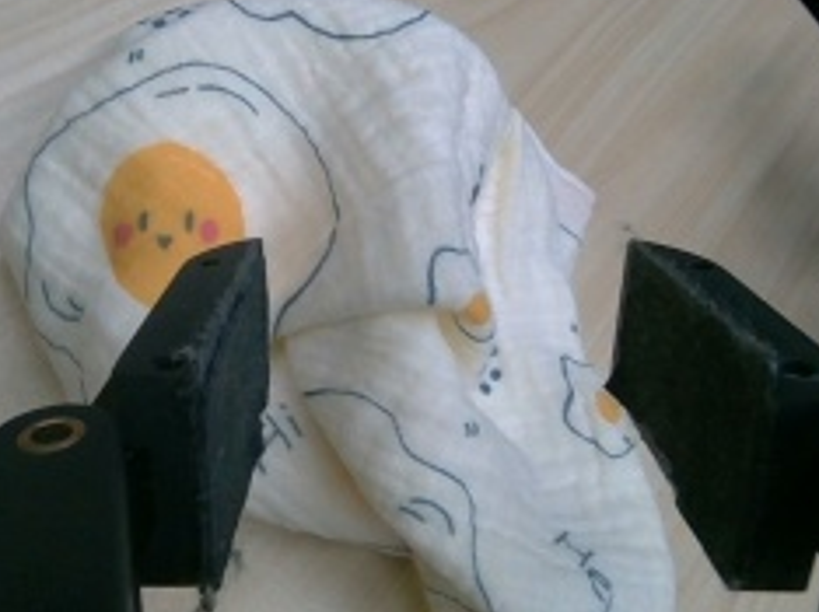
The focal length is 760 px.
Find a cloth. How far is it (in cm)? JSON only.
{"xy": [407, 340], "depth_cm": 15.3}
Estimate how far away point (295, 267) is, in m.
0.16
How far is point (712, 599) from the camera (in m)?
0.22
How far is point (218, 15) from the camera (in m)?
0.16
